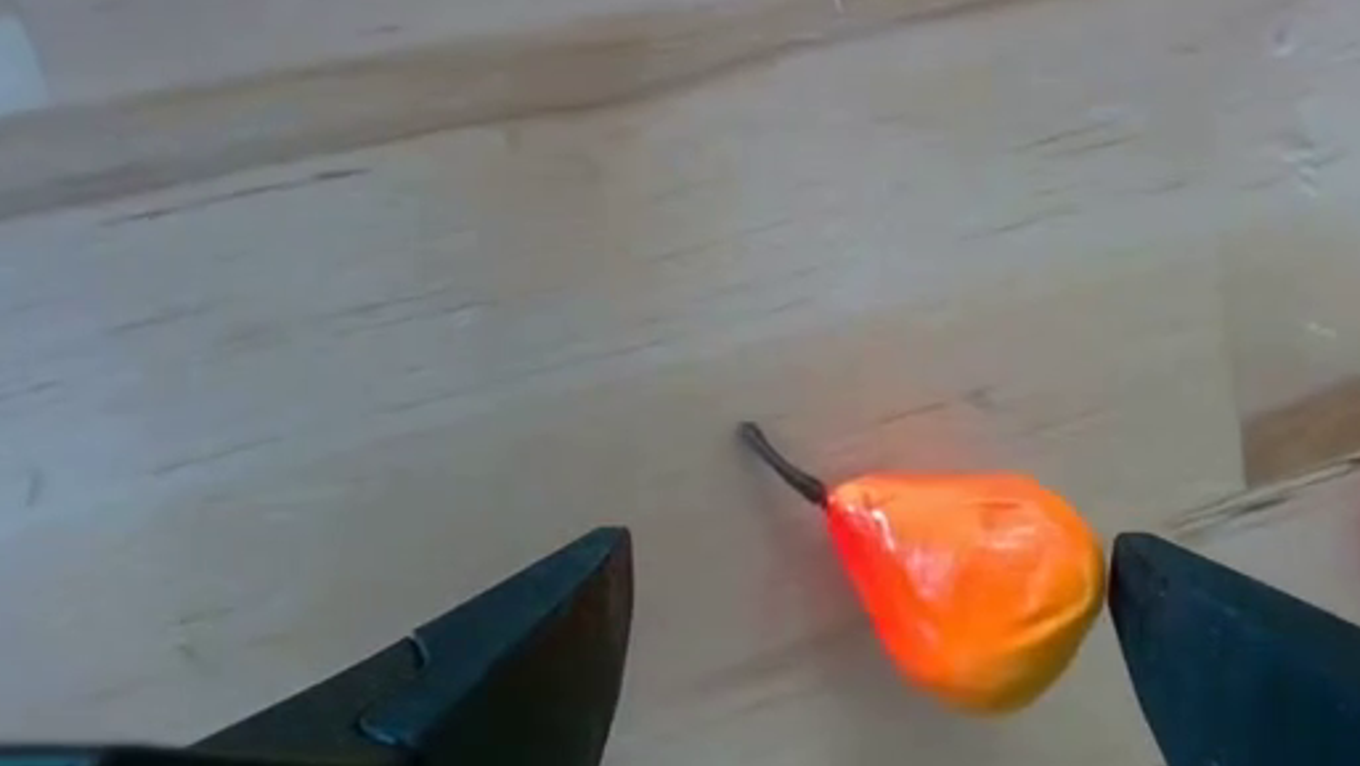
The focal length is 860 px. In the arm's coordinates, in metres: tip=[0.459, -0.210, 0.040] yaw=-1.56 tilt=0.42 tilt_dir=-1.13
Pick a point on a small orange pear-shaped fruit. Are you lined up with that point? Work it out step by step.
Small orange pear-shaped fruit: at (971, 552)
Spot straight below the gripper: (868, 572)
Offset right in the image ~ 0.009 m
Offset up in the image ~ 0.005 m
Image right, in the arm's axes = (cos(yaw), sin(yaw)) = (cos(-1.56), sin(-1.56)) = (0.011, -1.000)
Image up, in the arm's axes = (-sin(yaw), cos(yaw)) = (1.000, 0.011)
Move = offset right * image right + offset up * image up = 0.009 * (0.011, -1.000) + 0.005 * (1.000, 0.011) = (0.005, -0.009) m
Target = tip + move = (0.459, -0.210) + (0.005, -0.009) = (0.464, -0.219) m
Distance to move = sqrt(0.005**2 + (-0.009)**2) = 0.010 m
Lined up (within 0.02 m)? 0.010 < 0.02, so yes
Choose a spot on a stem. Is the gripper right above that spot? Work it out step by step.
Stem: at (799, 481)
Spot straight below the gripper: (868, 572)
Offset right in the image ~ -0.003 m
Offset up in the image ~ 0.009 m
Image right, in the arm's axes = (cos(yaw), sin(yaw)) = (cos(-1.56), sin(-1.56)) = (0.011, -1.000)
Image up, in the arm's axes = (-sin(yaw), cos(yaw)) = (1.000, 0.011)
Move = offset right * image right + offset up * image up = -0.003 * (0.011, -1.000) + 0.009 * (1.000, 0.011) = (0.009, 0.003) m
Target = tip + move = (0.459, -0.210) + (0.009, 0.003) = (0.468, -0.207) m
Distance to move = sqrt(0.009**2 + 0.003**2) = 0.009 m
Lined up (within 0.02 m)? 0.009 < 0.02, so yes
